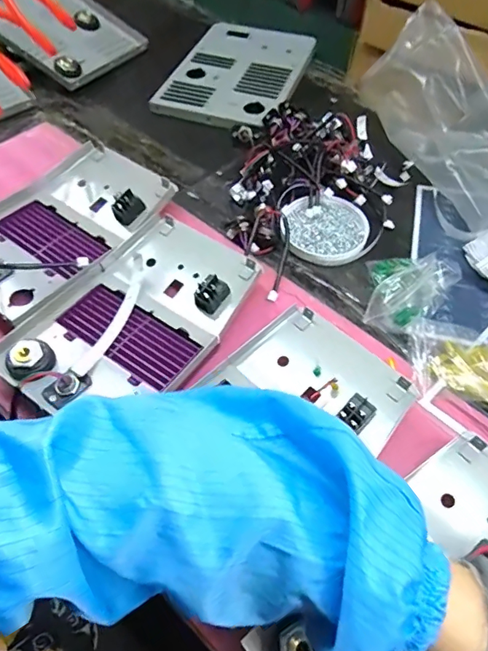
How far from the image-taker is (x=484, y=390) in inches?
16.27

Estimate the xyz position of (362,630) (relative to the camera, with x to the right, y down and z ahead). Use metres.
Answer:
(0.051, 0.132, 0.191)

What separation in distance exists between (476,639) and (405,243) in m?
0.421

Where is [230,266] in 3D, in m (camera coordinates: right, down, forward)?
(-0.013, -0.059, 0.469)

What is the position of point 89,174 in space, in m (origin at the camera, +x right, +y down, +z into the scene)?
(-0.187, -0.182, 0.573)

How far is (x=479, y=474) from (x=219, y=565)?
0.781 ft

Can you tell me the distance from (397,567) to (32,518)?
15.6cm

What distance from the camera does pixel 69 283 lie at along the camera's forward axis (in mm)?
456

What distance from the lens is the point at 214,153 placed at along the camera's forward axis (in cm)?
65.0

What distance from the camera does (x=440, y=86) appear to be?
1.750 feet

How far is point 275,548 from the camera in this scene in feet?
0.695

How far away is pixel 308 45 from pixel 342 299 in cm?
53.3

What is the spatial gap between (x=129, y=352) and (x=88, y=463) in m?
0.231

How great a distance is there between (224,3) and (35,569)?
3.869ft

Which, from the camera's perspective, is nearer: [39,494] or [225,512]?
[39,494]

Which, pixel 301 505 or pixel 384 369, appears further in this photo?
pixel 384 369

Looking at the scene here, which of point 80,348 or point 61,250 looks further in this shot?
point 61,250

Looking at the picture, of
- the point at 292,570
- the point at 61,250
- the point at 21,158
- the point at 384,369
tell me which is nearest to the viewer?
the point at 292,570

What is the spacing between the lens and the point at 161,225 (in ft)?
1.658

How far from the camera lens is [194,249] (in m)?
0.484

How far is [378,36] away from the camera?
2.281ft

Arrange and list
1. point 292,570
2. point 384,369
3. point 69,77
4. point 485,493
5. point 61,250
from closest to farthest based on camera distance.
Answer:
point 292,570
point 485,493
point 384,369
point 61,250
point 69,77

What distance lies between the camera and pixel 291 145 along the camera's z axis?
57.7cm
